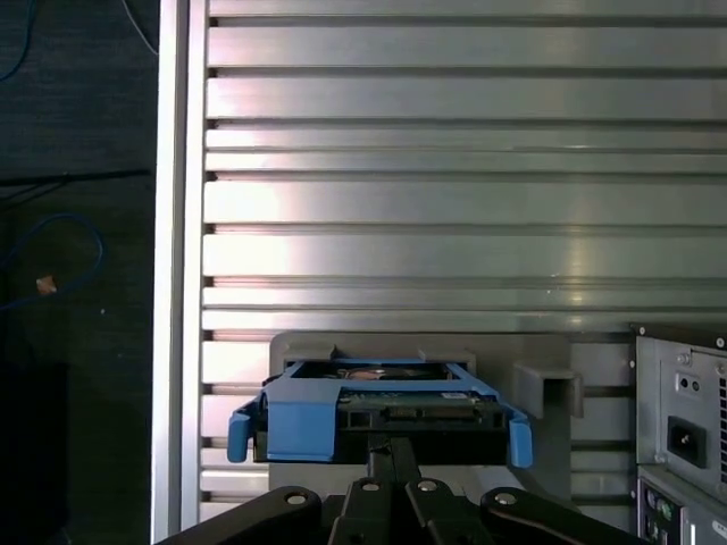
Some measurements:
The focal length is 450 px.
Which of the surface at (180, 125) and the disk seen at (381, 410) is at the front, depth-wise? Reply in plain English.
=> The surface at (180, 125) and the disk seen at (381, 410) differ in depth, and the closer of them is the disk seen at (381, 410).
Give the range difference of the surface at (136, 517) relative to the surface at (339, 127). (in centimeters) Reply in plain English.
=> Seen from the camera, the surface at (136, 517) lies further off than the surface at (339, 127) by about 78.8cm.
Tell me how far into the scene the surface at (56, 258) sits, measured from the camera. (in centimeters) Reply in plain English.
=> In camera coordinates, the surface at (56, 258) has a depth of 115.9cm.
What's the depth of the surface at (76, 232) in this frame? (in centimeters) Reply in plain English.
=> The range from the camera to the surface at (76, 232) is 116.1cm.
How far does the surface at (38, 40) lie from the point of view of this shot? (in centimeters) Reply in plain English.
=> Relative to the camera, the surface at (38, 40) sits at a depth of 118.3cm.
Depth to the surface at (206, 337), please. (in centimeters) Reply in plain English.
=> Looking through the camera, the surface at (206, 337) is about 33.5cm away.
